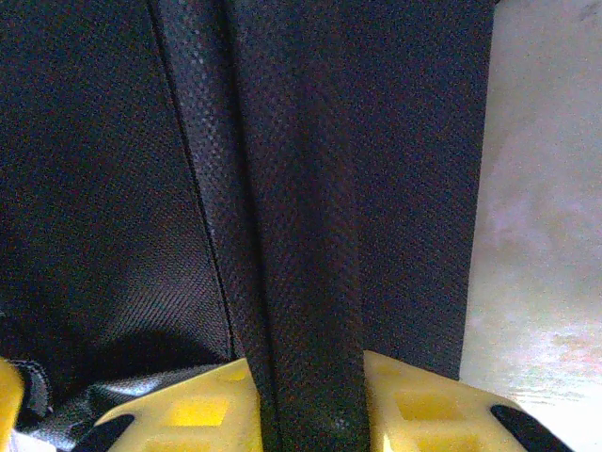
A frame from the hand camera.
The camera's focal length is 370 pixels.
Estimate the distance between the camera and point column 293, row 129. (in millimetres) 63 mm
Say which is more distant from the camera: point column 7, row 246 or point column 467, row 156. point column 7, row 246
What's the distance to point column 21, row 200 from the camera position (millimetres)? 143 mm
What distance separates point column 21, row 200 from point column 64, row 280 (millimetres)? 36 mm
Work out how far point column 298, row 61 is from the camera's viewpoint. (in millimetres) 61 mm
Length of the straight line joining point column 298, row 61 and point column 293, row 129 (millimetres)? 11 mm
the depth at point column 64, row 280 (millimetres)? 148 mm
I want to know how far point column 74, row 310 is from the camera. (in millimetres) 150 mm
